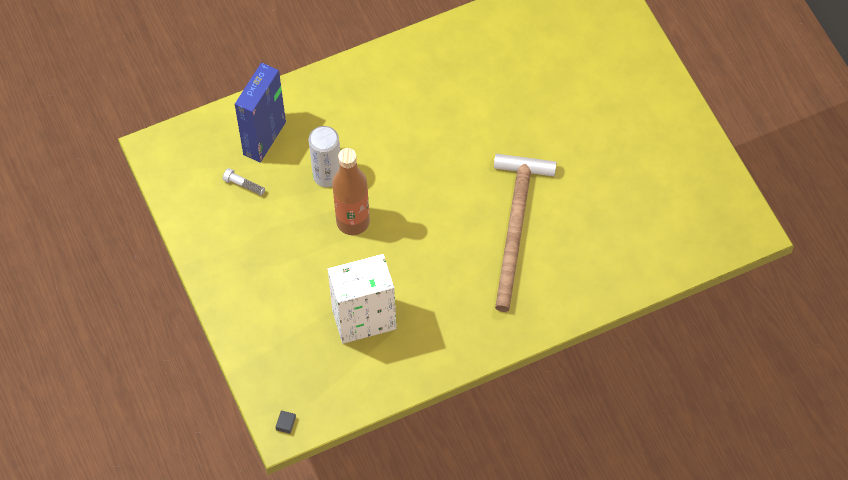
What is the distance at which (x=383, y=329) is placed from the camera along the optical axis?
3689 millimetres

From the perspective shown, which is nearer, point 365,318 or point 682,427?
point 365,318

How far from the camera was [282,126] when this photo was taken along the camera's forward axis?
3.891 metres

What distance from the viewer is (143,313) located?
472.2cm

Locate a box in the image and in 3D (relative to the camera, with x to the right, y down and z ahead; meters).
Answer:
(260, 112), at (-0.286, -0.223, 3.744)

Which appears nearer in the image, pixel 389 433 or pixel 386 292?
pixel 386 292

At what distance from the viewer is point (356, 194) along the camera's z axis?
12.030ft

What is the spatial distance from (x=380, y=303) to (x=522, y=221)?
0.337 meters

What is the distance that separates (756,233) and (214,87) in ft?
5.432

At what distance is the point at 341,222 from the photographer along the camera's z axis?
3762 millimetres

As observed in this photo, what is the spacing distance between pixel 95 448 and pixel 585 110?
138.2cm

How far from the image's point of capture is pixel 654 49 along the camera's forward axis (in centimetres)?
396.4

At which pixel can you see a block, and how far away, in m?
[285,422], 3.609 m

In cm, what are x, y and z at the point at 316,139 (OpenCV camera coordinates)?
(-18.8, -17.5, 372.8)

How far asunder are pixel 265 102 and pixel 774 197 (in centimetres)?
153.6

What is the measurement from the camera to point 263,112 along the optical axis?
375.9 centimetres

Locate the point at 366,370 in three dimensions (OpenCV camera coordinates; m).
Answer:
(-0.099, 0.224, 3.669)

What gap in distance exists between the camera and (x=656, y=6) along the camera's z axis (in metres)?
5.082
